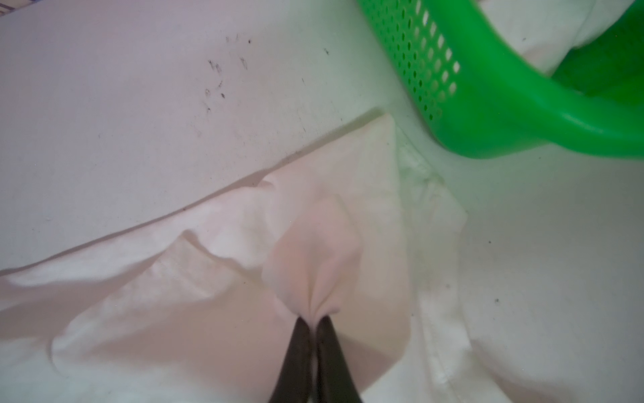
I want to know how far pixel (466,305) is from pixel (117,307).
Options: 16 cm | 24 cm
24 cm
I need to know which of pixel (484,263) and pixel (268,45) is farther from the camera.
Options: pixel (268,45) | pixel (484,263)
pixel (268,45)
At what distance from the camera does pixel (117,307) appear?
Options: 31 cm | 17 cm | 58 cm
17 cm
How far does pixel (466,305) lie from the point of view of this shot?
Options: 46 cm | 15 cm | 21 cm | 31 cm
15 cm
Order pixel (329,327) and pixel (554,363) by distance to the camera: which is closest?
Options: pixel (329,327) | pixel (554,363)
pixel (329,327)
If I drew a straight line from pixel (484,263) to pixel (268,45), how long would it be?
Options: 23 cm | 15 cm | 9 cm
23 cm
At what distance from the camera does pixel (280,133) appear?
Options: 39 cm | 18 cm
18 cm
